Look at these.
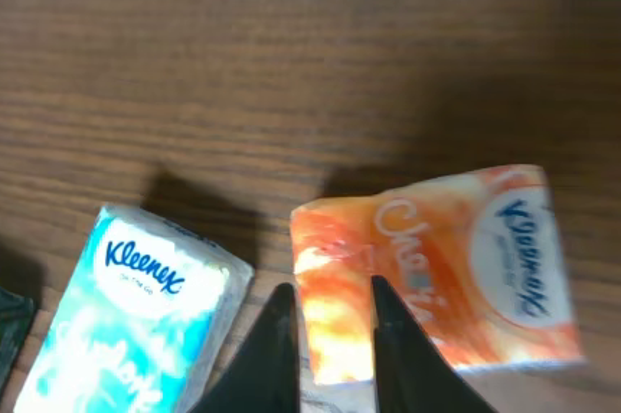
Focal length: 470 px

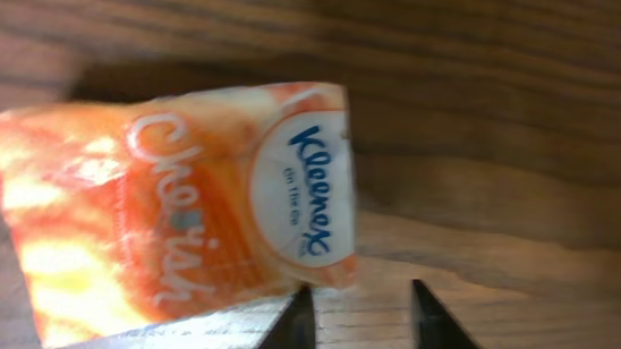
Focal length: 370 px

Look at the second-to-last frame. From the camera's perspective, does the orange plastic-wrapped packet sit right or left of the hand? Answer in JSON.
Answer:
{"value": "right"}
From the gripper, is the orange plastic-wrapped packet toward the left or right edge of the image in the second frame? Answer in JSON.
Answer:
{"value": "left"}
